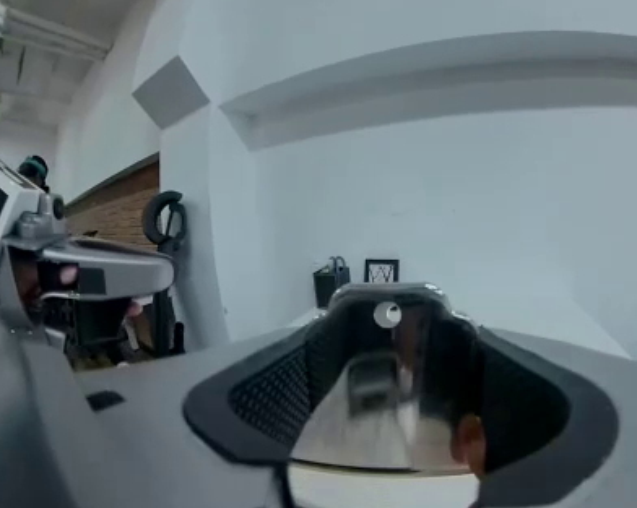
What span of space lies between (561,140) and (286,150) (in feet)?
3.02

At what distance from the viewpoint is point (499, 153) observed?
51.5cm

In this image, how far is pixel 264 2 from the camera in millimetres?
661

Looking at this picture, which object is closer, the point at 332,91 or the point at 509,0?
the point at 509,0

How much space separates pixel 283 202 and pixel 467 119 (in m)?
0.70

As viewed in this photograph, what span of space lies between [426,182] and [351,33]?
1.617 feet

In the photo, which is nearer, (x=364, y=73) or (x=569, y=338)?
(x=569, y=338)

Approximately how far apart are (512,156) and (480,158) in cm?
9.6

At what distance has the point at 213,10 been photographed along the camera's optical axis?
0.70m

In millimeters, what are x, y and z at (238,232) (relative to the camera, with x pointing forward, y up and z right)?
(951, 74, -304)

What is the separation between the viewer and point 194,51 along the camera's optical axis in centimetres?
69.8

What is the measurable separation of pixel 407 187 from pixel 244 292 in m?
0.71

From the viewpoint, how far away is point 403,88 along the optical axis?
0.62m

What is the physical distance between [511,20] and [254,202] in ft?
3.44

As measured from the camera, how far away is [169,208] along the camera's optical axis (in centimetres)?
84.6

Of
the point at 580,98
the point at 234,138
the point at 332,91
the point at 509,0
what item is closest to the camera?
the point at 509,0

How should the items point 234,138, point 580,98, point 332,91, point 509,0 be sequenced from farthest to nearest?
point 234,138 > point 332,91 > point 580,98 > point 509,0

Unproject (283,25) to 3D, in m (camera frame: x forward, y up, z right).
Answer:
(0.631, 0.741, -0.171)

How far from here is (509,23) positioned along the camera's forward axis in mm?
301

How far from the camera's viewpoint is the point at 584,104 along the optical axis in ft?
1.11

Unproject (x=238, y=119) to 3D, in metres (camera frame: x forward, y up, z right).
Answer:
(0.902, 0.512, -0.343)

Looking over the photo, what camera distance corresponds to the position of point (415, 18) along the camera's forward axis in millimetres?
421

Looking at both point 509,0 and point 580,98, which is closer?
point 509,0
